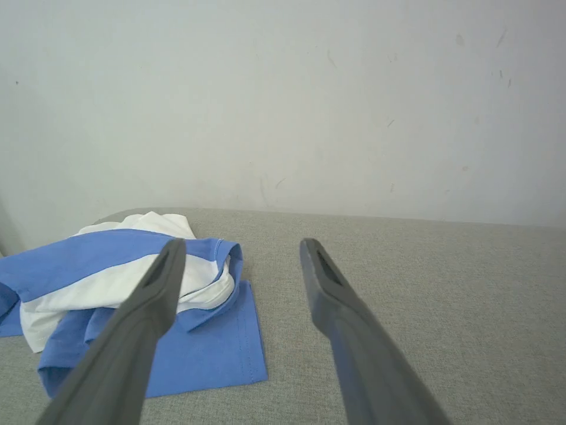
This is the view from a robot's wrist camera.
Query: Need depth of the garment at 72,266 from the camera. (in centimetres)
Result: Somewhere near 26.5 centimetres.
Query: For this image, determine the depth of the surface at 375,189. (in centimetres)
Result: It's 62.6 centimetres away.
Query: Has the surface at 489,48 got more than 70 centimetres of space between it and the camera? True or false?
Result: false
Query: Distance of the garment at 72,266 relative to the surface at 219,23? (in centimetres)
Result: About 45.2 centimetres, straight-line.
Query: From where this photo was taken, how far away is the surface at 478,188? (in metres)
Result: Somewhere near 0.611 metres.
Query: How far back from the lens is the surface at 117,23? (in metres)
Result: Around 0.489 metres.
